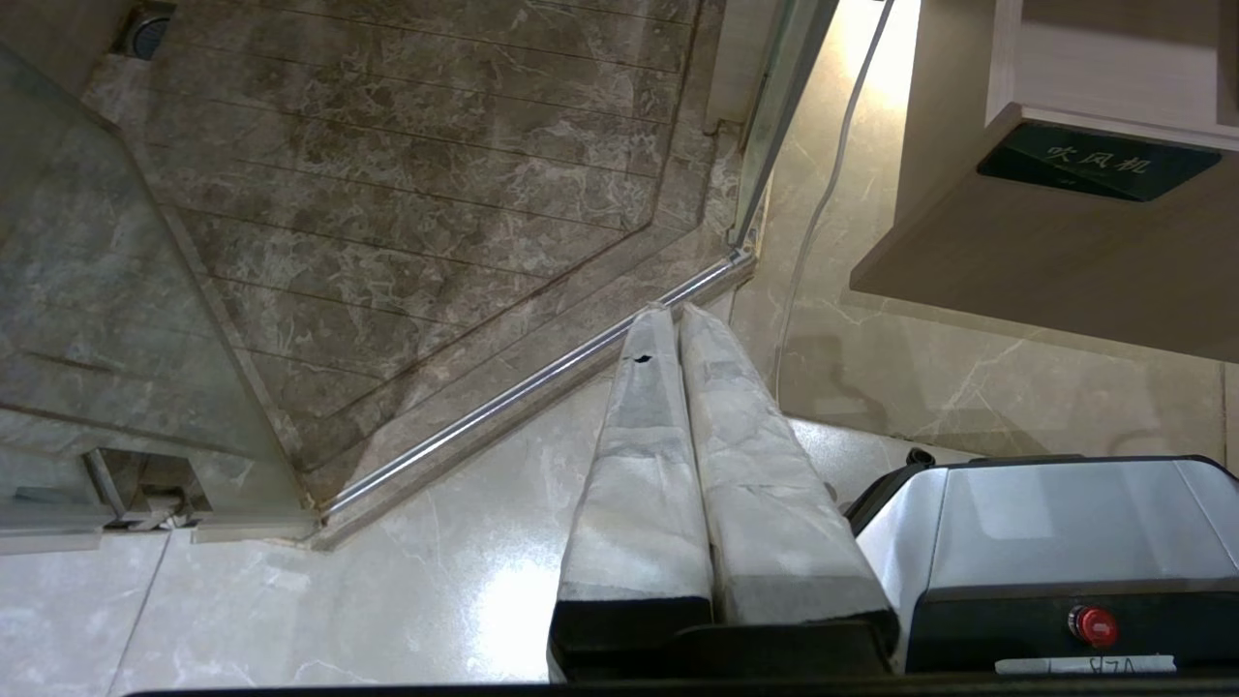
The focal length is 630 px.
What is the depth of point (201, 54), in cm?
78.3
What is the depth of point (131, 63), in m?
0.785
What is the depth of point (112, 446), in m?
0.421
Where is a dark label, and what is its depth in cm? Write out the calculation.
Position in the image: (1099, 160)
Edges: (994, 147), (1191, 178)
Apparent span = sqrt((1191 - 994)^2 + (178 - 147)^2) = 199 px
Real span ≈ 9.5 cm
Depth = focal length * real span / apparent span = 630 * 9.5 / 199 = 30.1 cm
